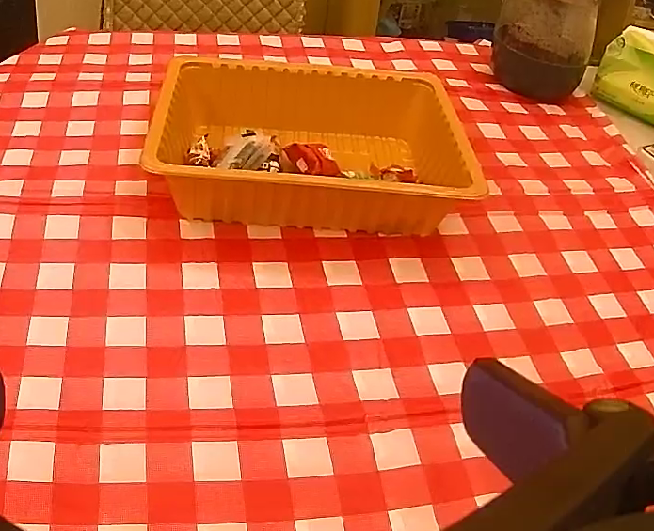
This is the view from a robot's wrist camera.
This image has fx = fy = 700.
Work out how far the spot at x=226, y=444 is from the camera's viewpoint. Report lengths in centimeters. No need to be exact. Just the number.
42
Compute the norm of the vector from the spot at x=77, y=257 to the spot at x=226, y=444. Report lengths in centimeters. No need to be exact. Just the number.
20
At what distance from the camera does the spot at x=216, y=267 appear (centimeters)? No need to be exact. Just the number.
54
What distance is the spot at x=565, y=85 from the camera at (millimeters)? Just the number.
820
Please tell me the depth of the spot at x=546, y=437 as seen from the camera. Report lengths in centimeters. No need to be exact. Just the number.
11
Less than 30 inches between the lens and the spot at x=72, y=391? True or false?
True
